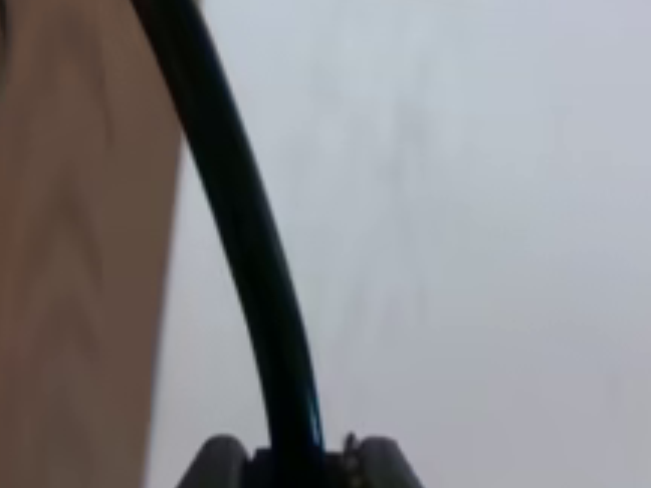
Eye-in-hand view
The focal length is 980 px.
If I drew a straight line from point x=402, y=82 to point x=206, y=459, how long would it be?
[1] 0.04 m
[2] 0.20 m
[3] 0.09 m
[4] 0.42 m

[4]

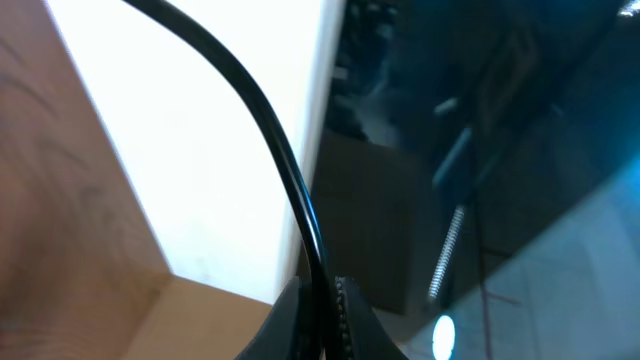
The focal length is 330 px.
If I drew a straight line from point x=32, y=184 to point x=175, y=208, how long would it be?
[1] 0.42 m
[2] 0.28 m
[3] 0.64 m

[2]

